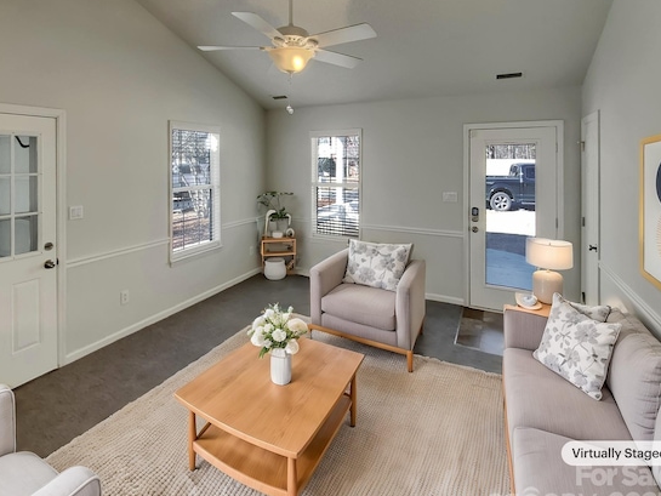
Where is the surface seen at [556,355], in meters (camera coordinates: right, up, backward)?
(1.23, -0.59, -2.12)

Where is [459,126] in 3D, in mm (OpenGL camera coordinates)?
(1486, 1416, -4429)

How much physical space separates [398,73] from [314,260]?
9.09 feet

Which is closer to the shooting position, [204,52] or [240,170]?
[204,52]

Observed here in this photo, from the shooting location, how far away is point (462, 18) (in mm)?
3166

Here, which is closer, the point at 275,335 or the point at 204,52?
the point at 275,335

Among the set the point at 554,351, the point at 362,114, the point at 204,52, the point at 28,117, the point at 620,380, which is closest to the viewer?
the point at 620,380

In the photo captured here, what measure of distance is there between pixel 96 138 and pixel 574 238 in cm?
476

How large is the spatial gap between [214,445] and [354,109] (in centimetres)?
432

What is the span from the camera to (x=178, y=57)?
154 inches

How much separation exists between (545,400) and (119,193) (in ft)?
11.8

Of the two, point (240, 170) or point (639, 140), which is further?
point (240, 170)

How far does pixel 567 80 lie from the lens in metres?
3.85

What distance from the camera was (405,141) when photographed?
15.5 ft

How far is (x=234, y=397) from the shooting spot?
193 centimetres

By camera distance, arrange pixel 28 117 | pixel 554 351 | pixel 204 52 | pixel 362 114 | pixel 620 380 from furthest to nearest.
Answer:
pixel 362 114, pixel 204 52, pixel 28 117, pixel 554 351, pixel 620 380

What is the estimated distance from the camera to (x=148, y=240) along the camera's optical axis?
3779 mm

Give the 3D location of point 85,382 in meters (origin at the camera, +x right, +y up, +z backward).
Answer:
(-1.85, -1.01, -2.75)

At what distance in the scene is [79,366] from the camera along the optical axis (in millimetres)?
2971

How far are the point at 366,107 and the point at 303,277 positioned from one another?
2.55 metres

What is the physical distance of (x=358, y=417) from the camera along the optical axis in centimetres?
243

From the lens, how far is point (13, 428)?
1.48 m

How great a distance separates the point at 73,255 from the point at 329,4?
2.98m
